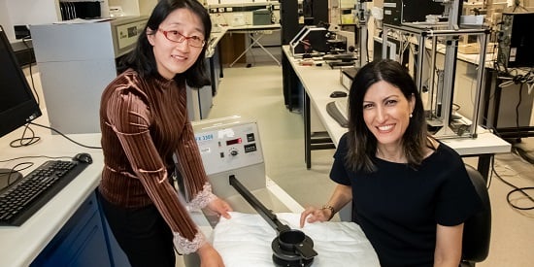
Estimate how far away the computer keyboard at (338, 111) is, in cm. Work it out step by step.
Opposite edges: (341, 98), (341, 126)
Actual span: about 16.1 cm
Apparent span = 126 - 98 = 28 px
Focal length: about 400 px
Distance = focal length * actual span / apparent span = 400 * 16.1 / 28 = 230.0 cm
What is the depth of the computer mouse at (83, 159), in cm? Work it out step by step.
Opposite edges: (72, 158), (92, 161)
Actual span: about 8.2 cm
Apparent span = sqrt((92 - 72)^2 + (161 - 158)^2) = 20 px
Distance = focal length * actual span / apparent span = 400 * 8.2 / 20 = 164.0 cm
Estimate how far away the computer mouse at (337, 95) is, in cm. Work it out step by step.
Opposite edges: (329, 95), (347, 94)
Actual span: about 11.7 cm
Apparent span = sqrt((347 - 329)^2 + (95 - 94)^2) = 18 px
Distance = focal length * actual span / apparent span = 400 * 11.7 / 18 = 260.0 cm
